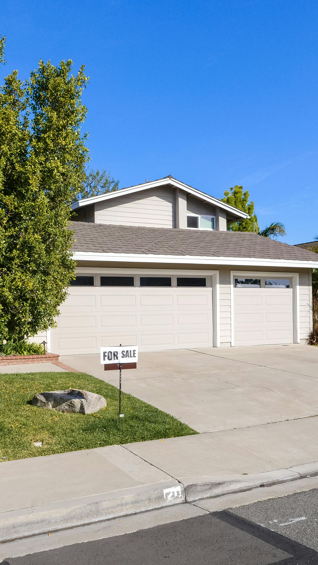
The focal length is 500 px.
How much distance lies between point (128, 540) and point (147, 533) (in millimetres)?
198

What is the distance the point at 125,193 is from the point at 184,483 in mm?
14011

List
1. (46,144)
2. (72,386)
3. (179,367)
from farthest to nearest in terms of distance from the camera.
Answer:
(179,367), (72,386), (46,144)

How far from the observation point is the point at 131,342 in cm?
1510

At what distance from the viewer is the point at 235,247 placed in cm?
1775

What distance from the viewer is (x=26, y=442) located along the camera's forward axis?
250 inches

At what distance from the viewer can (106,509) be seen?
464cm

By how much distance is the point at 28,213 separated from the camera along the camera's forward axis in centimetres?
757

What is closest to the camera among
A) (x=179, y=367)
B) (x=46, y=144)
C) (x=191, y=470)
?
(x=191, y=470)

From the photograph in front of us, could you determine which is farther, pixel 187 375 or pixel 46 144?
pixel 187 375

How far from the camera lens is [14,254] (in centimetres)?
746

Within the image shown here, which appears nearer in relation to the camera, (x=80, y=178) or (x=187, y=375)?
(x=80, y=178)

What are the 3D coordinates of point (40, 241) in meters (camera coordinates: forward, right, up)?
(7.71, -1.82, 0.63)

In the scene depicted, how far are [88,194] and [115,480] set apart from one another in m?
42.5

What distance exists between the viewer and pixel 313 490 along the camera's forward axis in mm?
5153

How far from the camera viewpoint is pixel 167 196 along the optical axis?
762 inches

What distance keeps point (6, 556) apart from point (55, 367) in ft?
26.9

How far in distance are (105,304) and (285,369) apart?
18.6 ft

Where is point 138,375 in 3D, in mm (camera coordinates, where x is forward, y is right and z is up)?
(11214, -457, -2109)

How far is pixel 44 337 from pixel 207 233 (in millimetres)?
7802

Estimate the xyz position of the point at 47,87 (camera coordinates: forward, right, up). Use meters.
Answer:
(8.28, -1.82, 3.18)

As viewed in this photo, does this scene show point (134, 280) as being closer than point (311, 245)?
Yes

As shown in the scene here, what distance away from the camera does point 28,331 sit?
7.96 m
